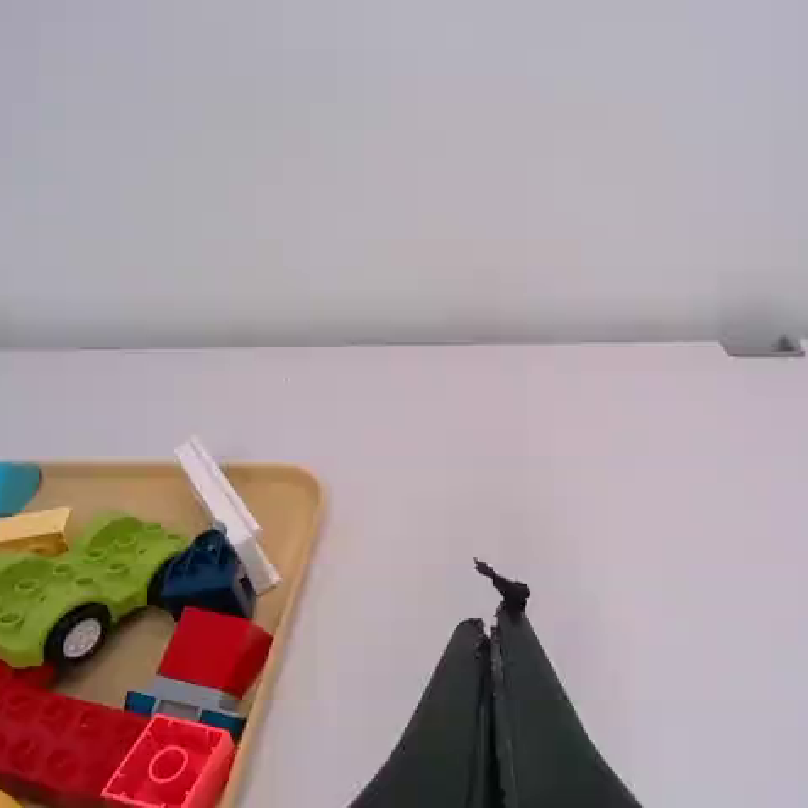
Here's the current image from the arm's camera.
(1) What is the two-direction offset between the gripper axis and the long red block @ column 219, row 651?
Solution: 4.4 in left and 5.5 in down
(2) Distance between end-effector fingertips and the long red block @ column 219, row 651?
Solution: 8.8 in
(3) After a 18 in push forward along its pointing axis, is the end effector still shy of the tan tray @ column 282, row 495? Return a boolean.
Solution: False
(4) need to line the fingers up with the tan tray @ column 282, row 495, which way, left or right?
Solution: Left
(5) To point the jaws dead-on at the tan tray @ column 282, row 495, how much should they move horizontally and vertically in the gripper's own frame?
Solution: 4.9 in left and 5.9 in down
